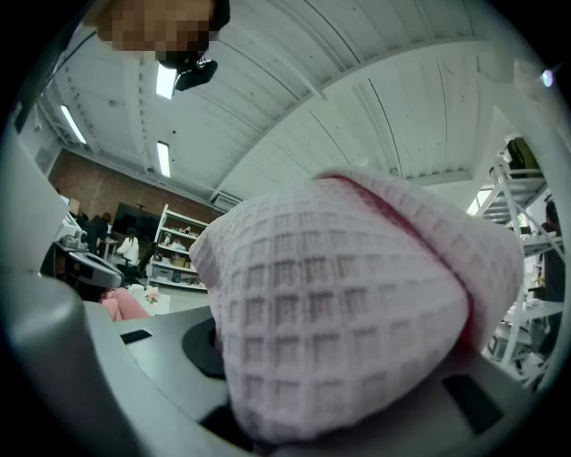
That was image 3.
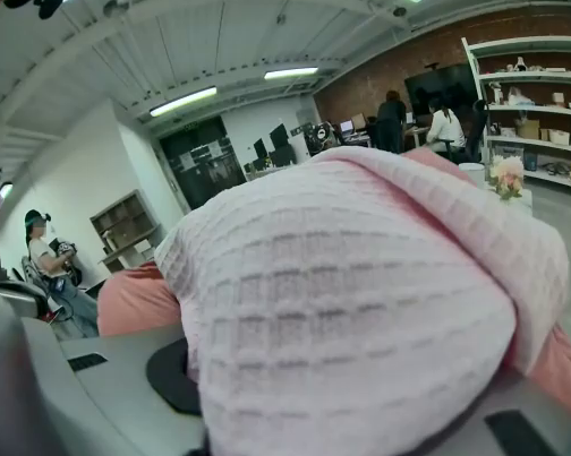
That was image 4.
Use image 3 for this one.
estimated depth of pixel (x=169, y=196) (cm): 336
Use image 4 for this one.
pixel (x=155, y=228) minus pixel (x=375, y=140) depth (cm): -43
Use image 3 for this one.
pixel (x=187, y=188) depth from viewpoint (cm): 366
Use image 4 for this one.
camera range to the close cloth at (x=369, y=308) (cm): 4
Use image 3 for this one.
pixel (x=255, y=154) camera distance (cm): 221
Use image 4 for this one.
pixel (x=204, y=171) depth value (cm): 476
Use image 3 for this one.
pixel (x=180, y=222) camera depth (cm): 348
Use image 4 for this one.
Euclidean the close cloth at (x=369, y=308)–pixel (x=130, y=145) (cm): 358
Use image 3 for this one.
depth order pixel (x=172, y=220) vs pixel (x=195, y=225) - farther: pixel (x=195, y=225)
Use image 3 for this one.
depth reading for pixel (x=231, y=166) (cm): 265
